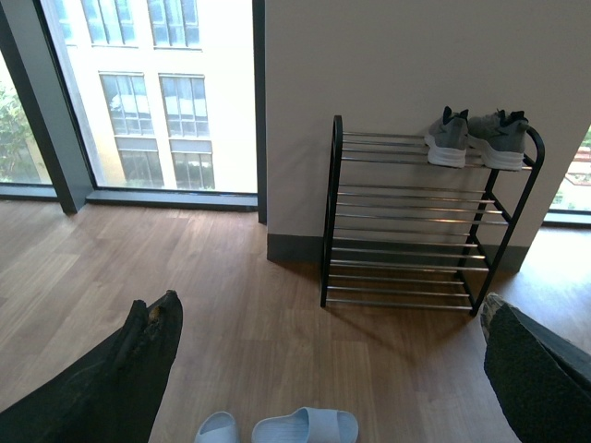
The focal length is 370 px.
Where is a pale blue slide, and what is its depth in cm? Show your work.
Pixel: (310, 425)
Opposite edges: (256, 425), (357, 425)
Apparent size = 357 - 256 = 101 px
Actual size ≈ 21.1 cm
Distance from the camera = focal length * actual size / apparent size = 370 * 21.1 / 101 = 77.3 cm
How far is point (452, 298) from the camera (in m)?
1.055
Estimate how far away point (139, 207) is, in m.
1.571
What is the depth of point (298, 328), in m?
0.980
